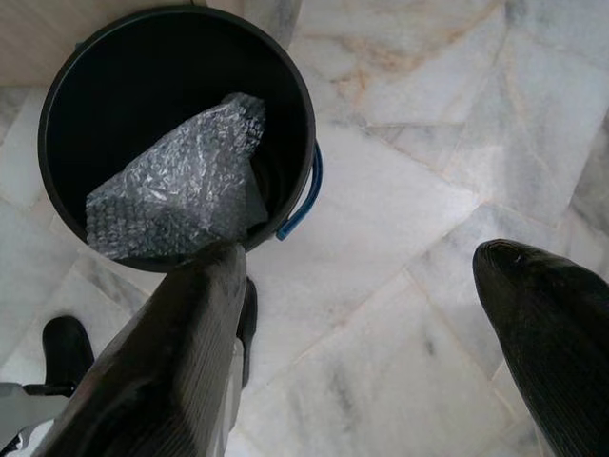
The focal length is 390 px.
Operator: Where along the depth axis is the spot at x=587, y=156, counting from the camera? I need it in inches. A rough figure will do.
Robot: about 28in
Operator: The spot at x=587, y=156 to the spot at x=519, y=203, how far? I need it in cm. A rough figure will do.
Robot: about 16cm
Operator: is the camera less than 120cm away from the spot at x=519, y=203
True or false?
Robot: true
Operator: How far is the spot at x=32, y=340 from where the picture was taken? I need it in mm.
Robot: about 674mm
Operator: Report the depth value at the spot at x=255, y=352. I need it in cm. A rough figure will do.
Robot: about 67cm
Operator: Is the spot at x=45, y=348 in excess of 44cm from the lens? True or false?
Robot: true
